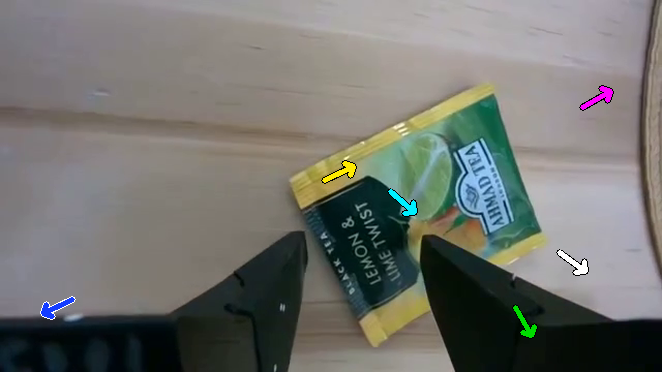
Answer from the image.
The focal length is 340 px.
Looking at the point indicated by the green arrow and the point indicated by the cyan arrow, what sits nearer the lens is the point indicated by the green arrow.
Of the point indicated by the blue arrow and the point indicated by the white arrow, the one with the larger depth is the point indicated by the white arrow.
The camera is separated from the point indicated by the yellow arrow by 11 cm.
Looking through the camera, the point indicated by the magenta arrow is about 13 cm away.
